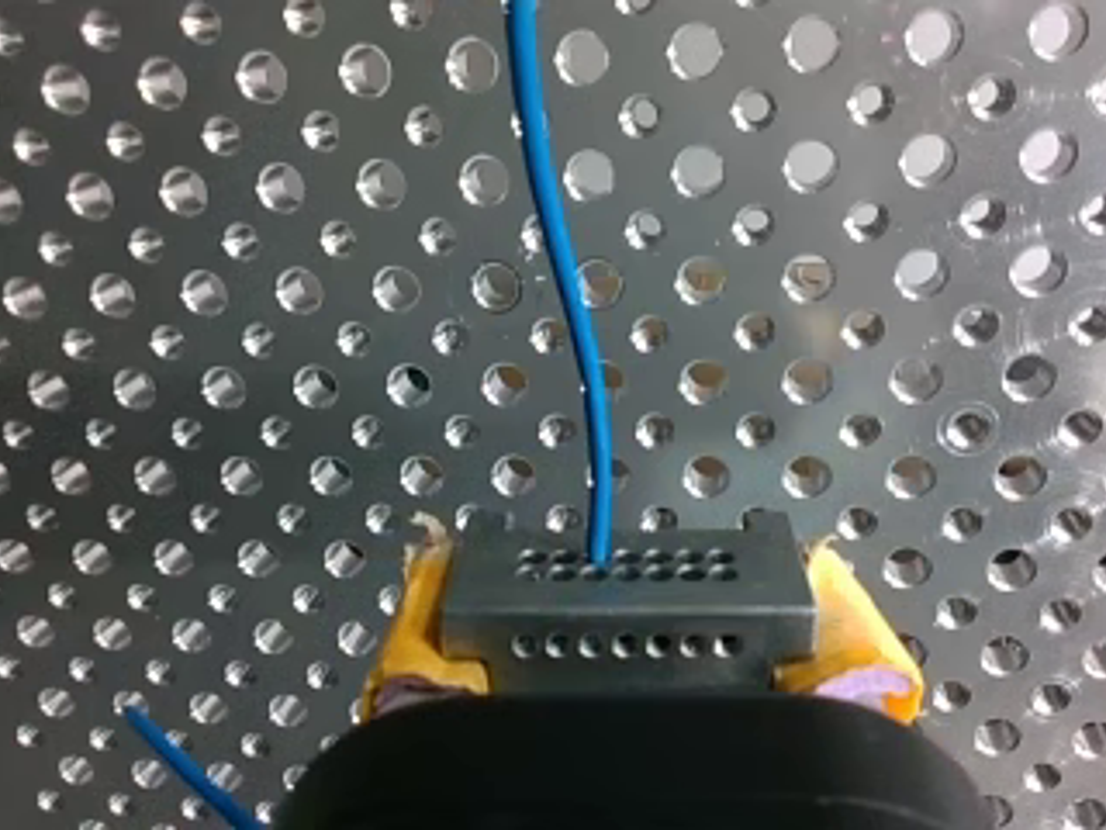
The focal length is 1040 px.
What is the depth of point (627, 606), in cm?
11.8
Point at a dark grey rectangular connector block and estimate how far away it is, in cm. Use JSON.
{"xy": [679, 620], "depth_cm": 11.7}
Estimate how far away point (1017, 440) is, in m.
0.200
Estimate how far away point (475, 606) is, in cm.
11.9
